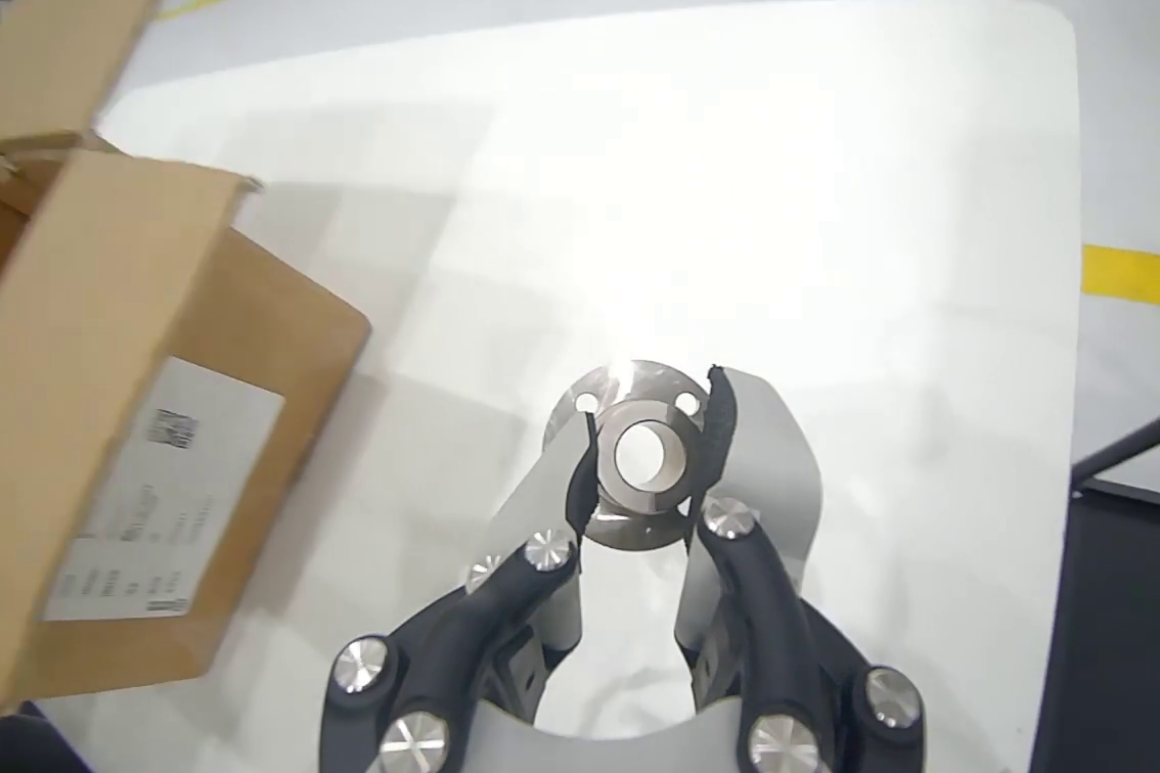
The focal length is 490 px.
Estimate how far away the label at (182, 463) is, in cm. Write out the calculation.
Actual span ≈ 12.6 cm
Opposite edges: (109, 619), (224, 375)
Span in pixels = √((224 - 109)² + (619 - 375)²) = 270 px
Depth = focal length · actual span / span in pixels = 490 · 12.6 / 270 = 22.9 cm
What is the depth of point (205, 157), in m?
0.486
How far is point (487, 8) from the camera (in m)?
1.543
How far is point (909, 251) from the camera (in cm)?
23.2
